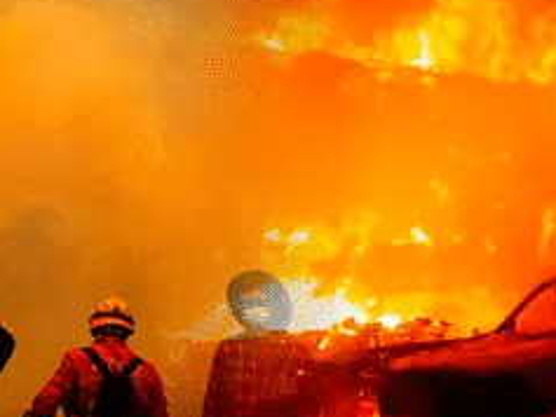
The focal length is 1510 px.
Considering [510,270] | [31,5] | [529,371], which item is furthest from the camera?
[510,270]

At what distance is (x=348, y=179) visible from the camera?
786 inches

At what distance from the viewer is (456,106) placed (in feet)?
67.4

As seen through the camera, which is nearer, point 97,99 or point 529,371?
point 529,371

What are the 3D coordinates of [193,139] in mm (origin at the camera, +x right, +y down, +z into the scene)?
(-1050, -859, 18769)

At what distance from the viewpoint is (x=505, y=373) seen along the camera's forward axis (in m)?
10.9

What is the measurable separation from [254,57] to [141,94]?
1734 mm

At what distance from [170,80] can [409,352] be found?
25.4 ft

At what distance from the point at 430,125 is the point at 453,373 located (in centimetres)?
1000

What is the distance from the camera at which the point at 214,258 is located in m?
18.9

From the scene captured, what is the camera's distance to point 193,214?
1882 centimetres

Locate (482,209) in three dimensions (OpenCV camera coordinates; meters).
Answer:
(2.77, 0.02, 20.53)

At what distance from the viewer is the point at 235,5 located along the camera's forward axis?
737 inches

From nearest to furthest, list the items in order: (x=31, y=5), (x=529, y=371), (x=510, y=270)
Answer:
(x=529, y=371)
(x=31, y=5)
(x=510, y=270)

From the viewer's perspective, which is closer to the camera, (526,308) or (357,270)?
(526,308)

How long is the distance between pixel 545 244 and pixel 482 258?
980 millimetres

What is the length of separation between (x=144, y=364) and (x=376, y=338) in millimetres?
3477

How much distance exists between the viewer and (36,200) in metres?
17.5

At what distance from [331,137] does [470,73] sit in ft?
7.01

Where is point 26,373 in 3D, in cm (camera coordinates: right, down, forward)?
(-286, 188, 1709)

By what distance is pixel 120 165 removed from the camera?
59.5ft

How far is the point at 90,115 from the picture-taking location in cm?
1795

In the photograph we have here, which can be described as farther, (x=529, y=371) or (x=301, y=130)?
(x=301, y=130)
